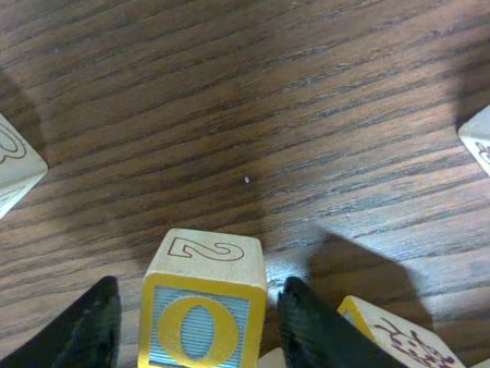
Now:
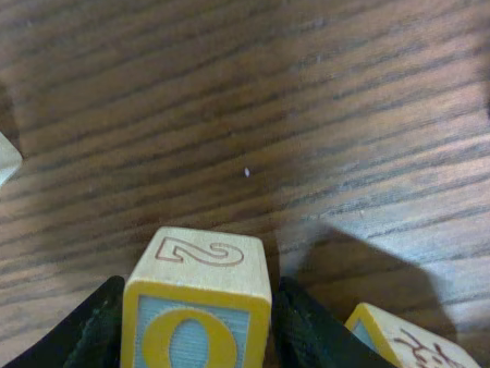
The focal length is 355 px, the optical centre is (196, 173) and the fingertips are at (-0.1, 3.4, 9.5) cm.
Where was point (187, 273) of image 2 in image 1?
[195, 267]
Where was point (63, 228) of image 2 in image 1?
[83, 229]
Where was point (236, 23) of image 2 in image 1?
[237, 51]
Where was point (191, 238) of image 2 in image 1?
[198, 238]
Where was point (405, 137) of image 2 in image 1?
[385, 150]
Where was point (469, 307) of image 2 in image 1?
[443, 299]
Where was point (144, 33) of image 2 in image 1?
[157, 58]
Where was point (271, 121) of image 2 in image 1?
[268, 135]
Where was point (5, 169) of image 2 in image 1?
[34, 177]
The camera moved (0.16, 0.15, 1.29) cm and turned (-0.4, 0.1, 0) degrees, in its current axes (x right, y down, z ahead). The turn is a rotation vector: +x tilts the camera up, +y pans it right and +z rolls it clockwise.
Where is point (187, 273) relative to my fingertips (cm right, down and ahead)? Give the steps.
Match in image 1: (195, 267)
Lens distortion: small
Without the rotation = (195, 267) rotated by (0.4, -0.1, 0) degrees = (194, 264)
Parallax in y = 264 - 273 = -9 px, too small to triangulate
Estimated depth: about 7.4 cm
Right of the camera = (x - centre x) * depth / focal length = (187 - 196) * 7.4 / 355 = -0.2 cm
Down from the camera = (y - centre y) * depth / focal length = (273 - 173) * 7.4 / 355 = 2.1 cm
From the fingertips = (right, down, depth) - fingertips = (-0.2, 2.1, 7.4) - (-0.1, 3.4, 9.5) = (-0.1, -1.3, -2.1) cm
Between the fingers? no
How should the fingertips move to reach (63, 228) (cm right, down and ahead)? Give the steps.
Match in image 1: (83, 229)
Lens distortion: small
Without the rotation = (83, 229) rotated by (0.4, -0.1, 0) degrees = (82, 226)
Parallax in x = 82 - 63 = 19 px
Pixels from centre = 82 - 196 = -114 px
Depth = (focal length * move right - pixels from centre * move ahead) / parallax = (355 * 0.16 - (-114) * 1.29) / 19 = (56.8 - (-147.06)) / 19 = 203.86 / 19 = 10.7 cm
Right of the camera = (x - centre x) * depth / focal length = (63 - 196) * 10.7 / 355 = -4.0 cm
Down from the camera = (y - centre y) * depth / focal length = (228 - 173) * 10.7 / 355 = 1.7 cm
From the fingertips = (right, down, depth) - fingertips = (-4.0, 1.7, 10.7) - (-0.1, 3.4, 9.5) = (-3.9, -1.7, 1.2) cm
Between the fingers? no
